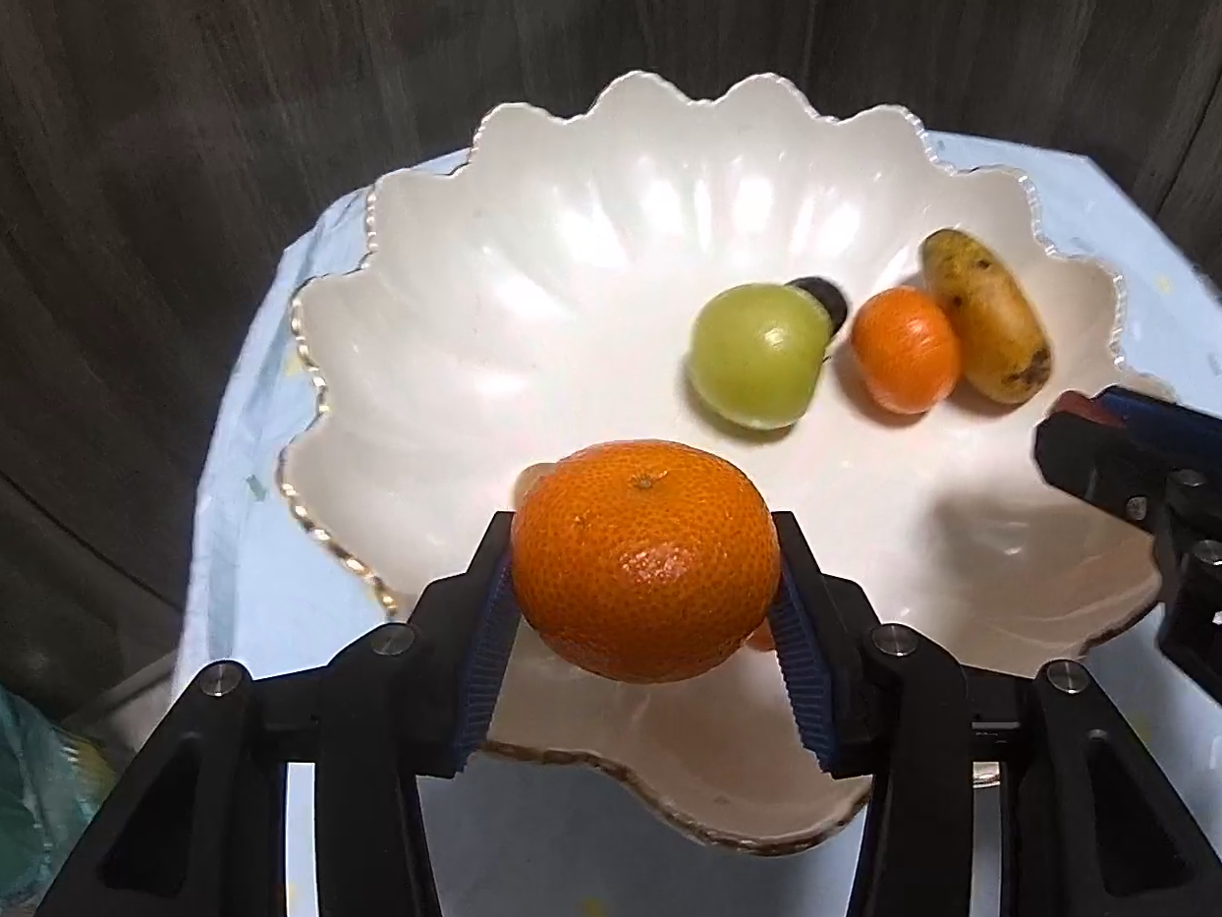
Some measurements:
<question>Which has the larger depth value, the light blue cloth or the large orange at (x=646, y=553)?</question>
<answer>the light blue cloth</answer>
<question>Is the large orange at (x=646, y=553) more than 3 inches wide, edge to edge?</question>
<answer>no</answer>
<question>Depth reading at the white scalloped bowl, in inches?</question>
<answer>9.2 inches</answer>
